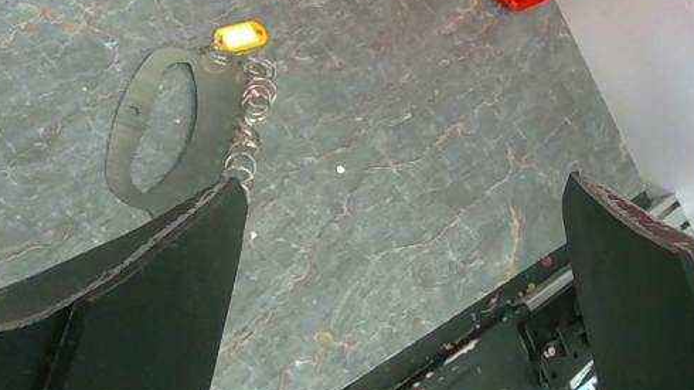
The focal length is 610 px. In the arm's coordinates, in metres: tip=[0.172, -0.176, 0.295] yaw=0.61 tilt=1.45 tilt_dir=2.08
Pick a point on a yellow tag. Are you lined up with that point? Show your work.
Yellow tag: at (245, 36)
Where the gripper would land if it went straight down: (96, 354)
Error right in the picture: about 0.053 m
Error up in the picture: about 0.246 m
Picture right, in the arm's axes = (cos(yaw), sin(yaw)) = (cos(0.61), sin(0.61)) = (0.820, 0.573)
Picture up, in the arm's axes = (-sin(yaw), cos(yaw)) = (-0.573, 0.820)
Move = error right * picture right + error up * picture up = 0.053 * (0.820, 0.573) + 0.246 * (-0.573, 0.820) = (-0.097, 0.232) m
New position = tip + move = (0.172, -0.176) + (-0.097, 0.232) = (0.075, 0.056) m
Distance to move = sqrt((-0.097)^2 + 0.232^2) = 0.251 m
Lined up (within 0.02 m)? 0.251 >= 0.02, so no
